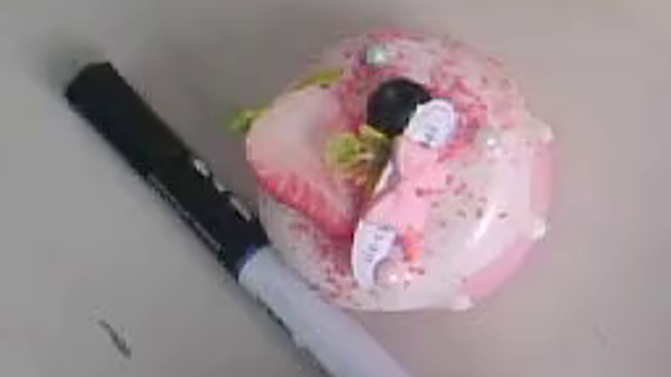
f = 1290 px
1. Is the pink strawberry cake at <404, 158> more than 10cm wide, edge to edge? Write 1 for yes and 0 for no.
0
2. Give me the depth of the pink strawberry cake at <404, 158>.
287mm
